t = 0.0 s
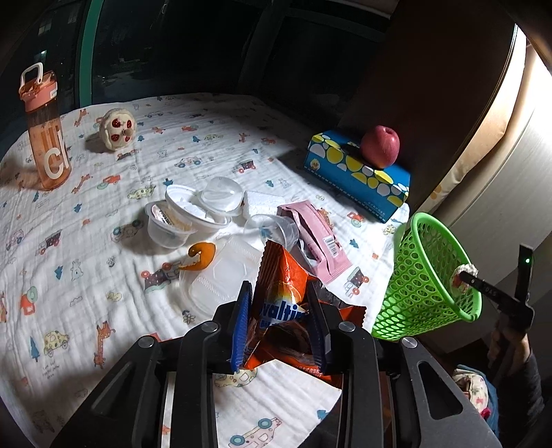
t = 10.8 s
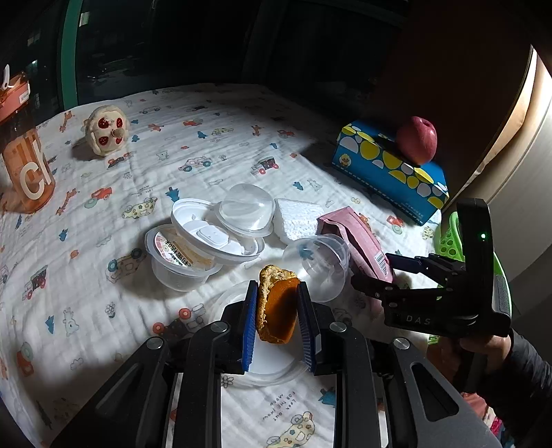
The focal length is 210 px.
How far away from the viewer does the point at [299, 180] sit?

32.1 centimetres

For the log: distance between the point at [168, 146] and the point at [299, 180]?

22.9 centimetres

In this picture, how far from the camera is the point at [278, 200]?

24.2 centimetres

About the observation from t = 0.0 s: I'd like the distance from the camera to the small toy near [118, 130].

28.2 centimetres

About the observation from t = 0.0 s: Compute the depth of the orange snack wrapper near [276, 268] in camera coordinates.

11.1 centimetres

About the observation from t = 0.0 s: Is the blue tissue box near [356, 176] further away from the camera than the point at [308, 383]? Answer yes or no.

yes

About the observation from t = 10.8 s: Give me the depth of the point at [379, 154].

30.3 centimetres

